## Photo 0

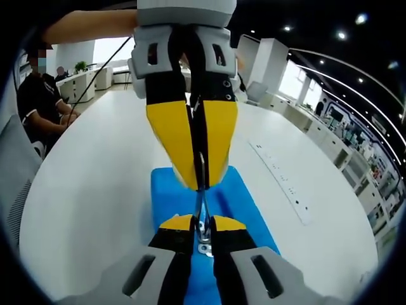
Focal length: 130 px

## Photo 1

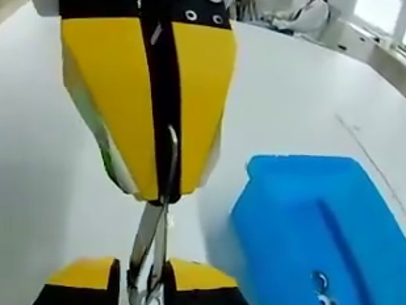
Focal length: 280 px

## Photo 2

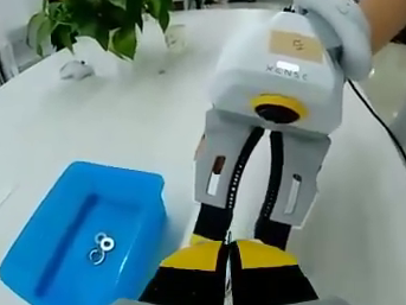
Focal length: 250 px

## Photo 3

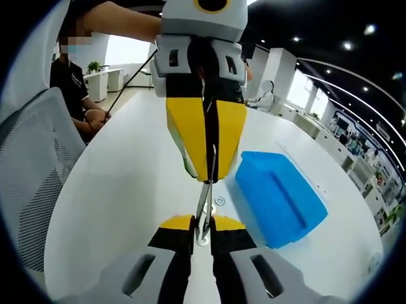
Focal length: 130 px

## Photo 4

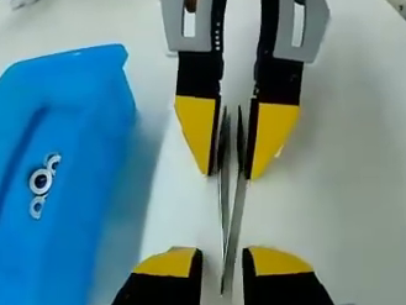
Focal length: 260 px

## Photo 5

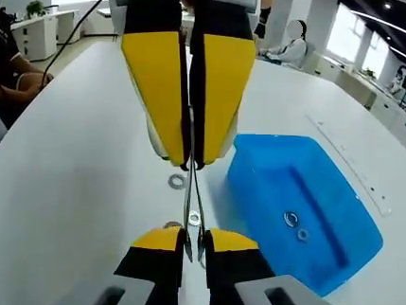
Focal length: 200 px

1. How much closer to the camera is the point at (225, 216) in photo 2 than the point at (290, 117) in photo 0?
86.8 inches
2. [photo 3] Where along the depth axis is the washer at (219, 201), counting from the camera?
about 7.5 inches
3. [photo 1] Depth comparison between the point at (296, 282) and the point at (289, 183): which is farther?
the point at (289, 183)
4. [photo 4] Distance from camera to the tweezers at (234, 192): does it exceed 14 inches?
no
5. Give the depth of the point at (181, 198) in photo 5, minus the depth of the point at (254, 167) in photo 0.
-4.1 inches
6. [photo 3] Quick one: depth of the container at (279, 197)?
about 8.6 inches
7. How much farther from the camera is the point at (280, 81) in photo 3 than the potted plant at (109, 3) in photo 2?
109.7 inches
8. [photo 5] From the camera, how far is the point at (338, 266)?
about 6.0 inches
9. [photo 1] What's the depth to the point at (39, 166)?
about 7.2 inches
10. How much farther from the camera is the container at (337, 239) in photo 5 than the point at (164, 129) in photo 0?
4.4 inches
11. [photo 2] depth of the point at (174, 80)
about 22.1 inches
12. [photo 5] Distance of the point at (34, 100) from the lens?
about 9.9 inches
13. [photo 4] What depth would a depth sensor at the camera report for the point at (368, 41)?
about 8.7 inches
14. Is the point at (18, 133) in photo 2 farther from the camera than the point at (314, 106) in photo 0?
no
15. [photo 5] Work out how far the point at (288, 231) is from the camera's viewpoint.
about 7.1 inches
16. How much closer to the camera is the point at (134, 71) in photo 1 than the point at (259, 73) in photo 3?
144.5 inches
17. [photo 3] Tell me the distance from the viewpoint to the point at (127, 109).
about 15.3 inches
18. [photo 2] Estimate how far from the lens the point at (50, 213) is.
about 9.0 inches
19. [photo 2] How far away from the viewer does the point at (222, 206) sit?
about 6.3 inches
